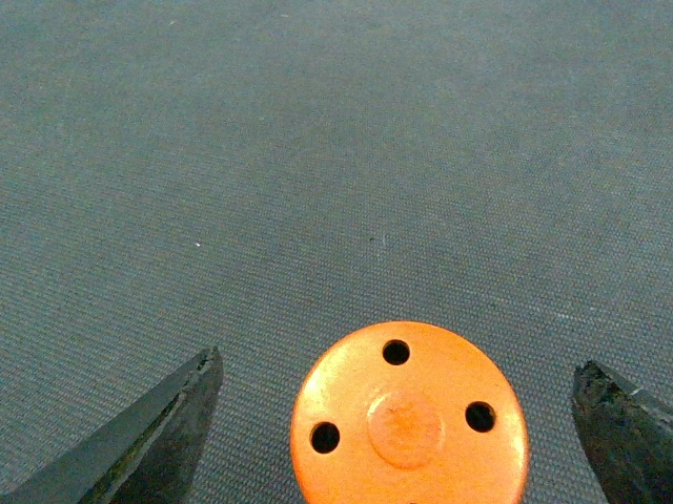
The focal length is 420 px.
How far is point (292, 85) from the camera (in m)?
0.310
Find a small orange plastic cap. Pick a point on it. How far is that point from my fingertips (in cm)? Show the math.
Where the fingertips would meet: pixel (381, 357), depth ≈ 10.1 cm
Small orange plastic cap: pixel (407, 417), depth ≈ 8.7 cm
Ahead = object depth - fingertip depth = 8.7 - 10.1 = -1.4 cm
Right of the fingertips ≈ 0.4 cm
Down from the fingertips ≈ 0.9 cm
Straight-line distance = √(ahead² + right² + down²) = √((-1.4)² + 0.4² + 0.9²) = 1.7 cm
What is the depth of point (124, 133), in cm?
28.8
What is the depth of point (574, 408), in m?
0.099
